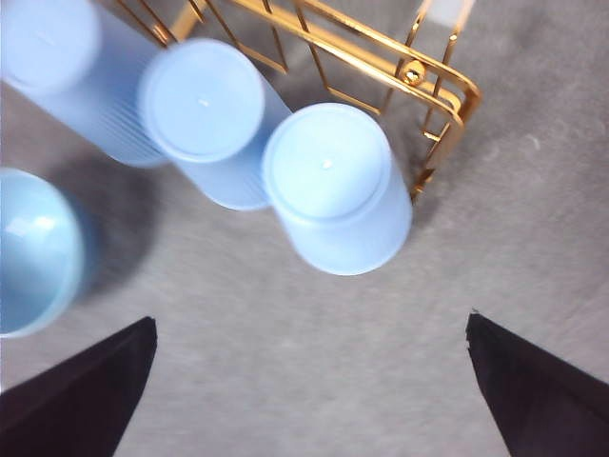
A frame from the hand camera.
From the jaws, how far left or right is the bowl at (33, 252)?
Left 23.0 centimetres

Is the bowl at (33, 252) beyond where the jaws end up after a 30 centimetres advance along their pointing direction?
No

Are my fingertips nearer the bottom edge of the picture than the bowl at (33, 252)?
Yes

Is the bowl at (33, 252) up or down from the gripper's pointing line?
Down

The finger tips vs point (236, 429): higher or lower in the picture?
Higher

